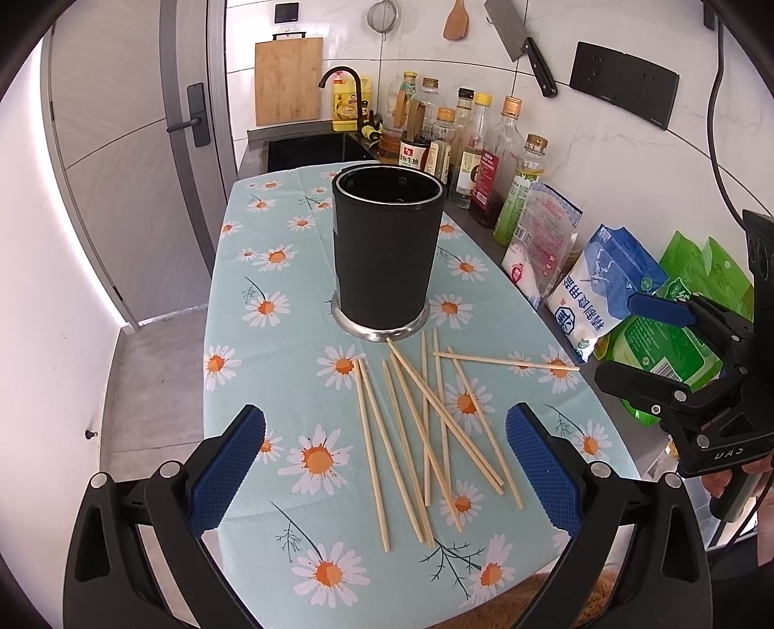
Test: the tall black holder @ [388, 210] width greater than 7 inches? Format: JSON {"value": false}
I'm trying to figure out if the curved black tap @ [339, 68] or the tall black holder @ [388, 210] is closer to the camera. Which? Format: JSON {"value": "tall black holder"}
